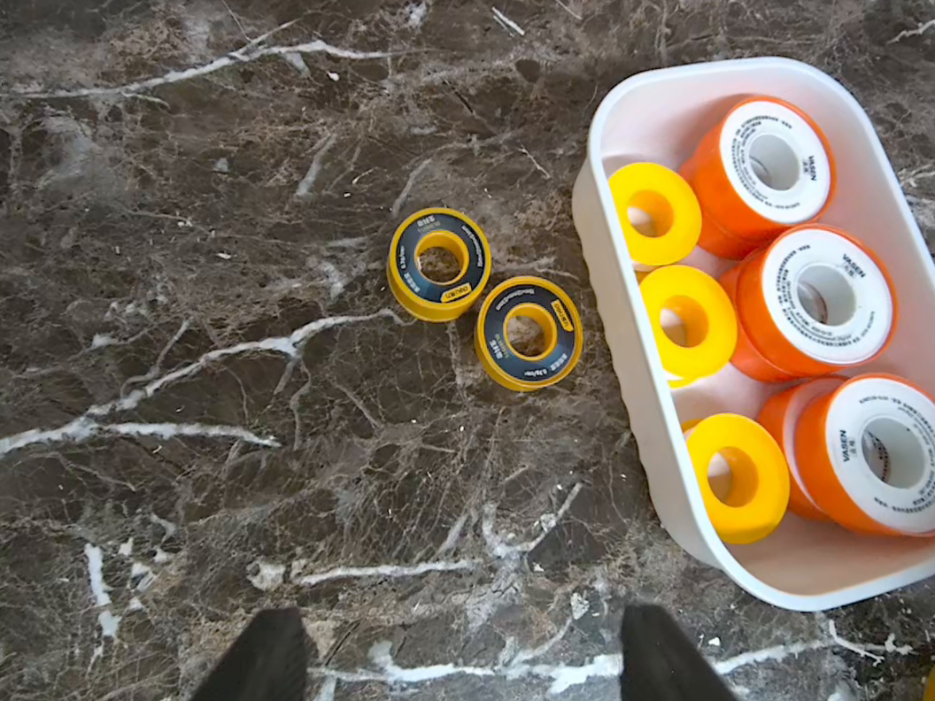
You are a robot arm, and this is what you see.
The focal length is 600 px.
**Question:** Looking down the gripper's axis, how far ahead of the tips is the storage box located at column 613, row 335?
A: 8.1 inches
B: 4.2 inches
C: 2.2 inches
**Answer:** A: 8.1 inches

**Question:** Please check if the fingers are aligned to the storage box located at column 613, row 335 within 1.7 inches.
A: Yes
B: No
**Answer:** B: No

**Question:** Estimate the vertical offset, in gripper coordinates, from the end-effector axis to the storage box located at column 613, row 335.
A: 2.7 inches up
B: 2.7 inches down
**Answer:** B: 2.7 inches down

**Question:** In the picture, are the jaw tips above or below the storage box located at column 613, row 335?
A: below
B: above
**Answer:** A: below

